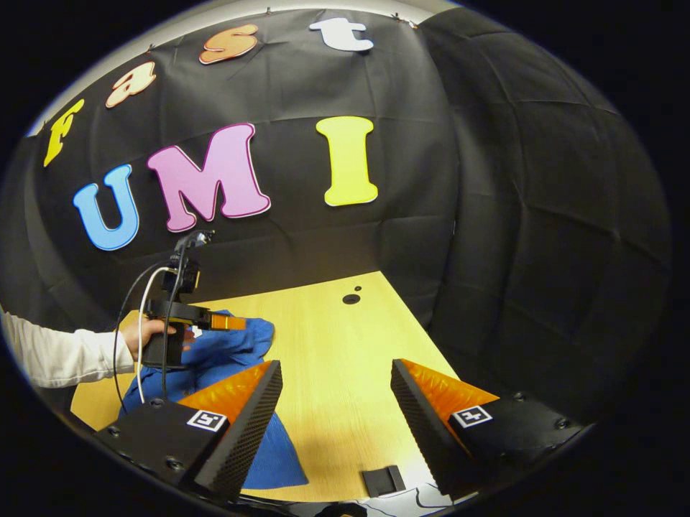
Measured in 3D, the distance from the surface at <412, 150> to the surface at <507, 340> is 32.6 inches.
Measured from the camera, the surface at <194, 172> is 20.8 inches away.
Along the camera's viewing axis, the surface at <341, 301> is 27.6 inches out.
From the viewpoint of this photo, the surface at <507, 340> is 25.1 inches away.
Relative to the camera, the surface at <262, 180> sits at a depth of 23.7 inches.
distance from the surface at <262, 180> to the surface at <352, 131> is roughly 12.5 inches
